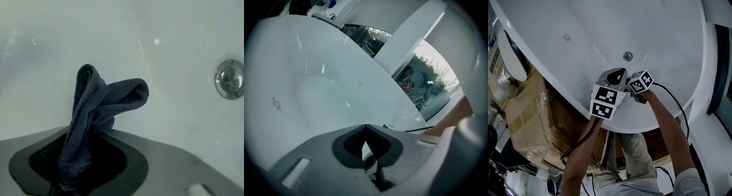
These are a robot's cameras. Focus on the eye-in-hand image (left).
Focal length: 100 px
Point [77, 153] sits 8.5 centimetres from the camera.
Between point [13, 118] and point [130, 70], the one more in the foreground is point [13, 118].
The depth of point [76, 17] exceeds that of point [55, 63] by 3.0 centimetres.
Looking at point [39, 48] and point [107, 18], what sits nearer the lens is point [39, 48].
As the crow flies, point [13, 118] to point [76, 17] is 24.5 centimetres.
